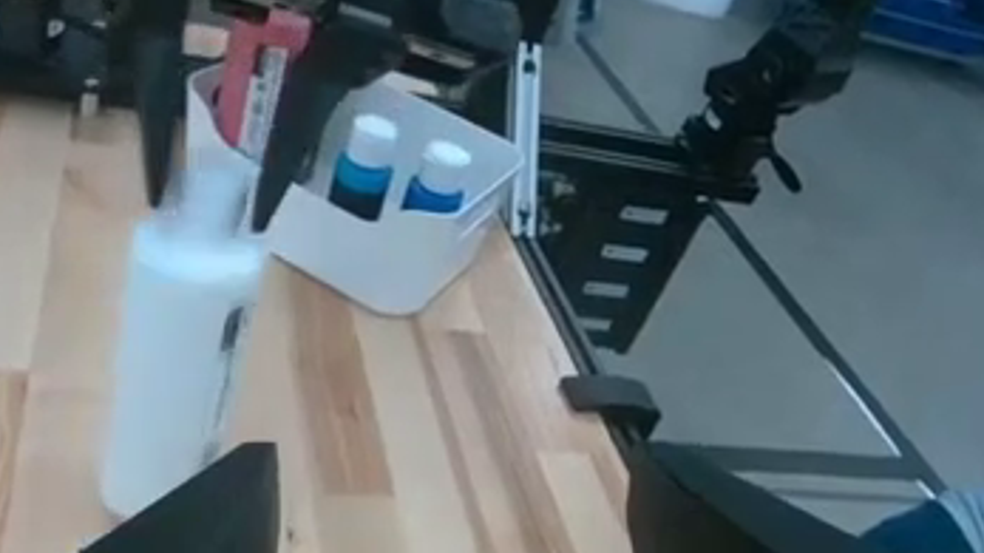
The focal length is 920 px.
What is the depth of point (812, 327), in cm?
249.8
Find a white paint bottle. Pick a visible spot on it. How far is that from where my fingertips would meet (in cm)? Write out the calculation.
Where the fingertips would meet: pixel (473, 487), depth ~ 11.0 cm
White paint bottle: pixel (174, 347), depth ~ 33.8 cm
Forward = object depth - fingertip depth = 33.8 - 11.0 = 22.8 cm
Right of the fingertips ~ -8.9 cm
Down from the fingertips ~ -1.2 cm
Total distance = sqrt(forward**2 + right**2 + down**2) = sqrt(22.8**2 + (-8.9)**2 + (-1.2)**2) = 24.5 cm
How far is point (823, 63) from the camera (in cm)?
75.4
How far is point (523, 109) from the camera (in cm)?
70.8
